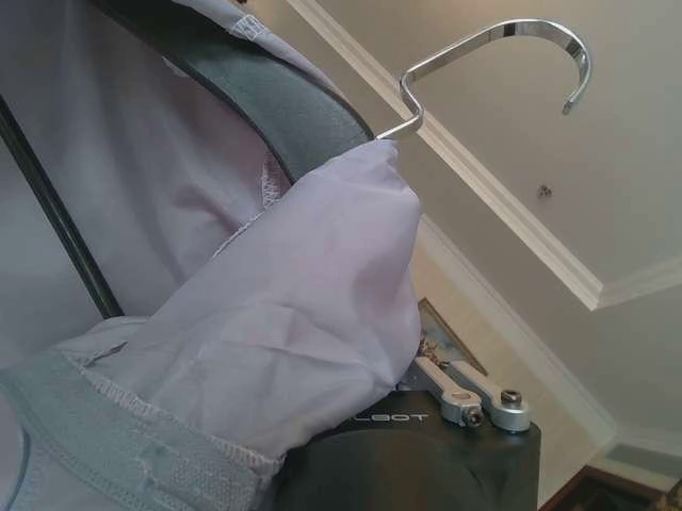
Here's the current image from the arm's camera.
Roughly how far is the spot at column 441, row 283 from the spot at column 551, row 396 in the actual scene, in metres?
1.18
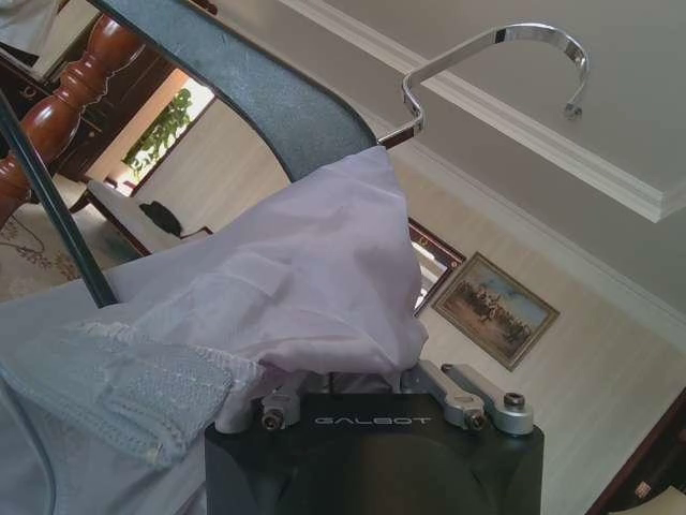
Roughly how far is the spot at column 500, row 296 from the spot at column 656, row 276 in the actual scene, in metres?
1.07
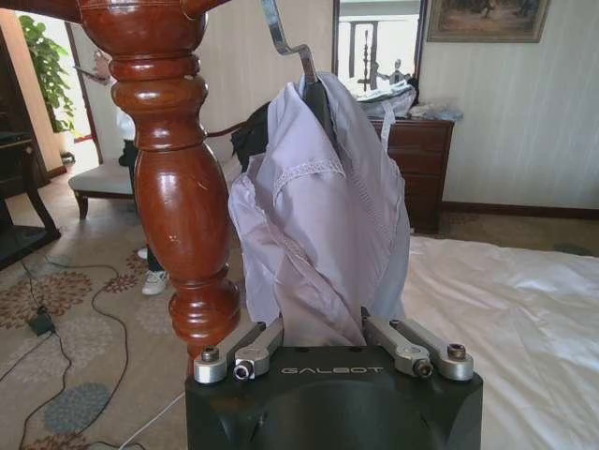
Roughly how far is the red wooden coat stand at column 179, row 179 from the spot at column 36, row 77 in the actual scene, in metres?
5.17
